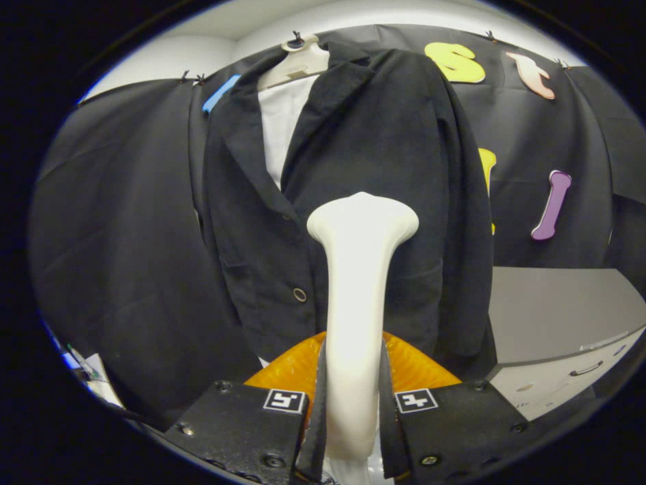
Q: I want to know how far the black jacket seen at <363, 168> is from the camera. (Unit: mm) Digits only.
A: 220
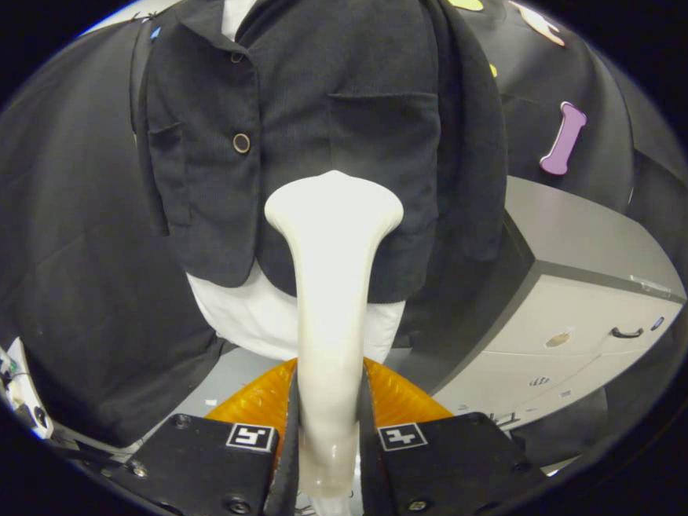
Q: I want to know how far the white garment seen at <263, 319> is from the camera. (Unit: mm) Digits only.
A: 322
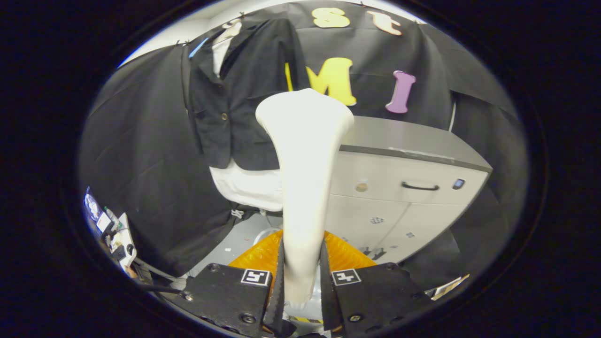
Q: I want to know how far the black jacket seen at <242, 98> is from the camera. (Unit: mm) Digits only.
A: 335
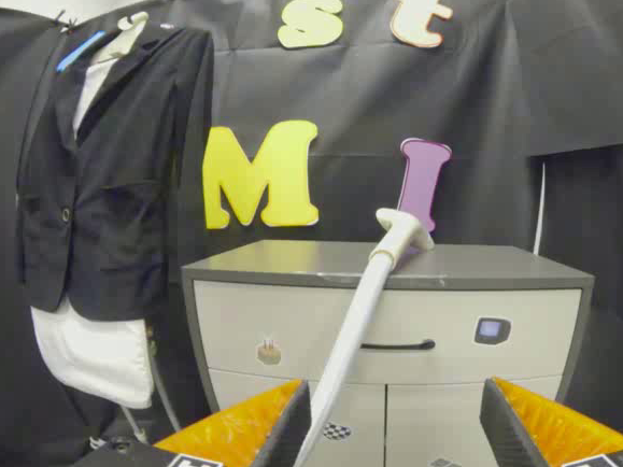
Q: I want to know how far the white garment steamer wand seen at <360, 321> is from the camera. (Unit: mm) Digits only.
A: 329
